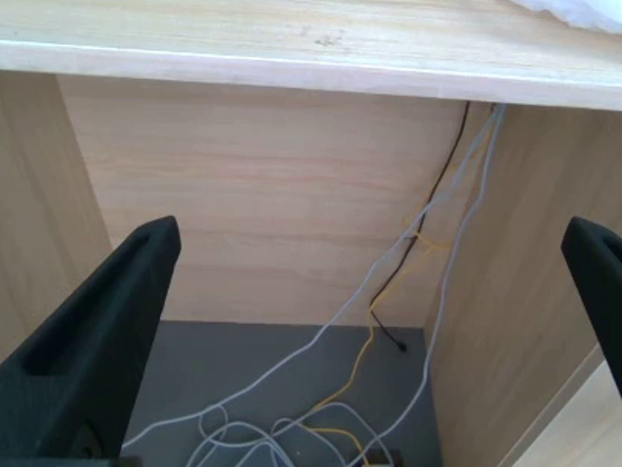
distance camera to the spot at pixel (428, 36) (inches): 14
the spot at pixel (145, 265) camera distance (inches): 4
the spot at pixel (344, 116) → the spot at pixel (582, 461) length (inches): 27
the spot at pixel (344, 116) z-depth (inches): 35
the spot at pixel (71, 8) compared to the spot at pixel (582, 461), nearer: spot at pixel (71, 8)
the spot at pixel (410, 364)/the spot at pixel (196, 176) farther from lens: spot at pixel (410, 364)
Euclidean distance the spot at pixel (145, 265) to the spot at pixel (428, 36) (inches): 12
